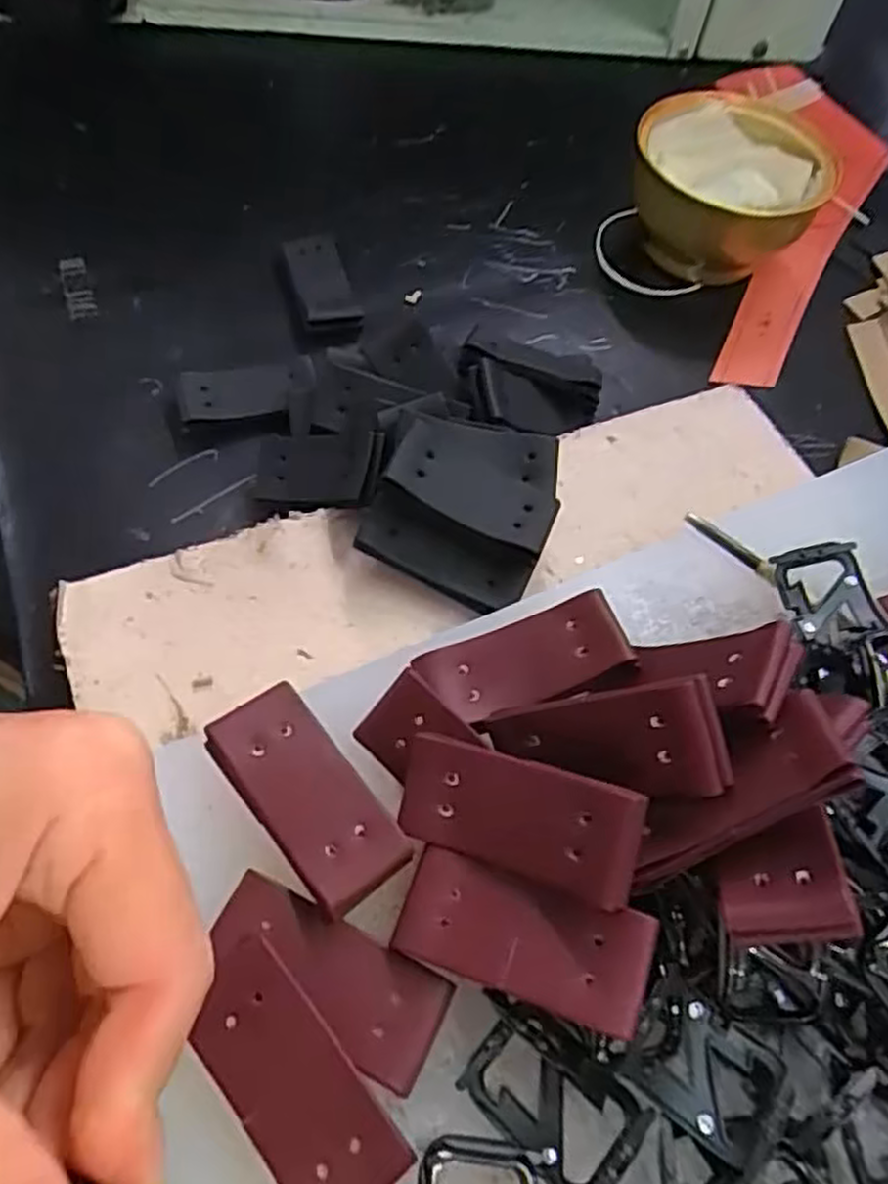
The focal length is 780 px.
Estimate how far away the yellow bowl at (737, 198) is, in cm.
40.4
